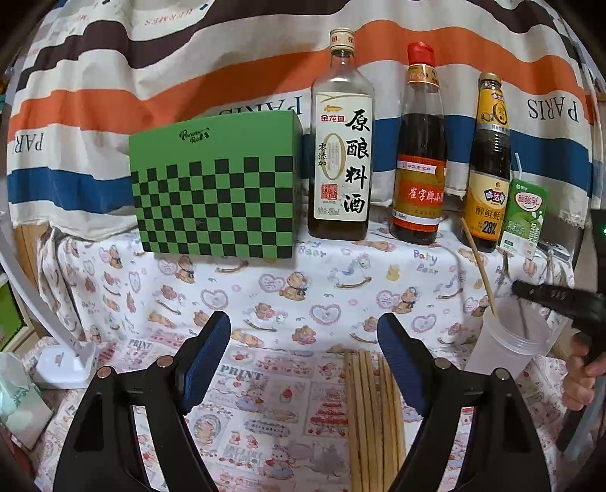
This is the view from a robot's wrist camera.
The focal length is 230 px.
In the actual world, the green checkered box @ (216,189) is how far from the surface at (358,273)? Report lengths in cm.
16.4
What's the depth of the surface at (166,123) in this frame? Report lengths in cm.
23.3
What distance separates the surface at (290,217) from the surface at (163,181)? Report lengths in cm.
12.9
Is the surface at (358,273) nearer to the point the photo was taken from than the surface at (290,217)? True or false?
false
